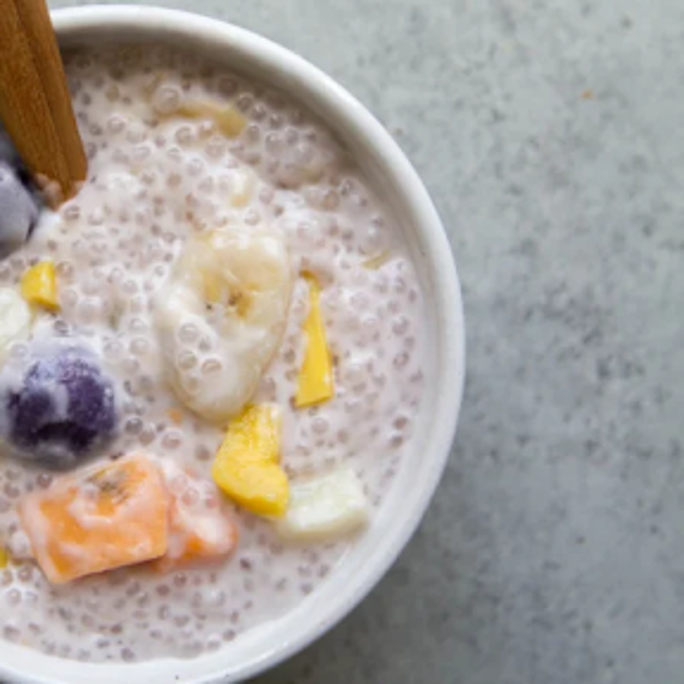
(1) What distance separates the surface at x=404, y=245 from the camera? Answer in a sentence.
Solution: The depth at the surface at x=404, y=245 is 36.0 cm.
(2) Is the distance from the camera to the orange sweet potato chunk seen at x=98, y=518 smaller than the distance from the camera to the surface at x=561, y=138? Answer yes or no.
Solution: Yes
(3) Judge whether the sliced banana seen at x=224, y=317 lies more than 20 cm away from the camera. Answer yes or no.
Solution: Yes
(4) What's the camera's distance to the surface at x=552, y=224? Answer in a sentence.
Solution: The picture puts the surface at x=552, y=224 at a depth of 41.4 cm.
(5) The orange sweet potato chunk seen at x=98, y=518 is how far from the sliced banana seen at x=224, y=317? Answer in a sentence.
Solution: A straight line from the sliced banana seen at x=224, y=317 to the orange sweet potato chunk seen at x=98, y=518 would be 4.2 cm long.
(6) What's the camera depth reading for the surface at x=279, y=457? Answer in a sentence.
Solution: In this image, the depth of the surface at x=279, y=457 is roughly 36.0 cm.
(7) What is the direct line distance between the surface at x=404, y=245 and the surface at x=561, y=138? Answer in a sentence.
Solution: Measured in 3D, the distance from the surface at x=404, y=245 to the surface at x=561, y=138 is 7.3 cm.
